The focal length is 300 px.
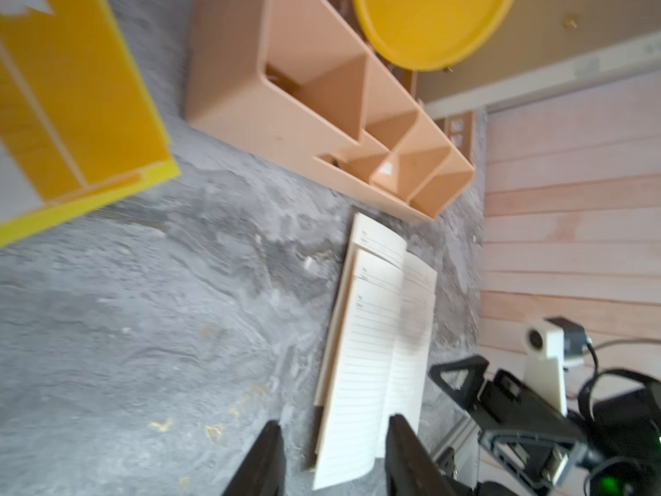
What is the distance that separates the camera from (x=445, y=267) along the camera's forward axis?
0.564 m

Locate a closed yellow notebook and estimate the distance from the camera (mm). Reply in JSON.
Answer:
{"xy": [47, 103], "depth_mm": 133}

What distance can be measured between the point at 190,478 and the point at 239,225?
0.177 meters

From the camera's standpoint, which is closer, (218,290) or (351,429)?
(218,290)

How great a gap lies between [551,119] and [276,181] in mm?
738

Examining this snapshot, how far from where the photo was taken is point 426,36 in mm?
191

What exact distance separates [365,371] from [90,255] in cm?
29.9

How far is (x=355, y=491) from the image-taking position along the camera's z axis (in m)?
0.360

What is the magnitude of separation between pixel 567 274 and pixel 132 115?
821 mm

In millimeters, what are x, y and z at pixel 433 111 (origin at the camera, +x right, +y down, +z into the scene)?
(99, -122, 287)

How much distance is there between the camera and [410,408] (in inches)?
18.24

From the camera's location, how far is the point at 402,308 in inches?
17.37

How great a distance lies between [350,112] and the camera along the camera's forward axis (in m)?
0.213

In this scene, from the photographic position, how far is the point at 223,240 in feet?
0.757

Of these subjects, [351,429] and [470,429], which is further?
[470,429]

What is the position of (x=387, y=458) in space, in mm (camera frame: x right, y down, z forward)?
(18, 61, 89)

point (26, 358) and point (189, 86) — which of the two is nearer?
point (26, 358)

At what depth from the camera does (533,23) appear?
0.227 meters
